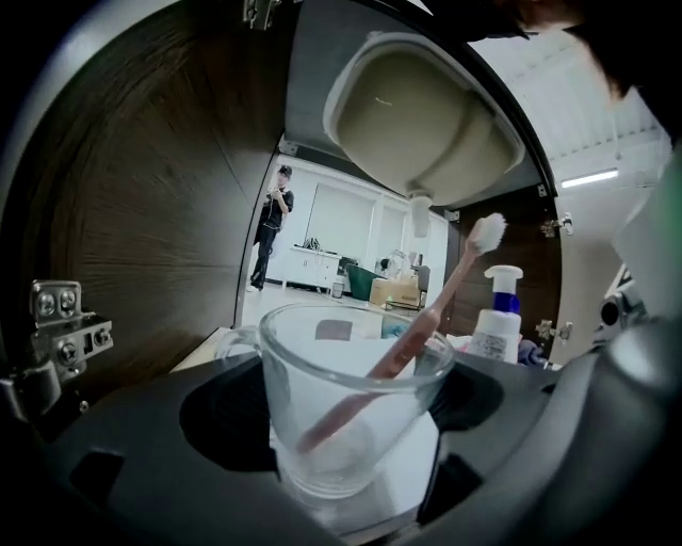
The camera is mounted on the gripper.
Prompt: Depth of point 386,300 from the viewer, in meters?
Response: Point 386,300 sits about 2.646 meters away.

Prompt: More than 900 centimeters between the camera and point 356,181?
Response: no

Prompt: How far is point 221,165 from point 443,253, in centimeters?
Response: Somewhere around 537.7 centimeters.

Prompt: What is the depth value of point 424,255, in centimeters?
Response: I'd say 452.9 centimeters.

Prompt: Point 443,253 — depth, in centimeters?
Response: 444.2 centimeters.

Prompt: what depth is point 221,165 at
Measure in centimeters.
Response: Around 15.2 centimeters.

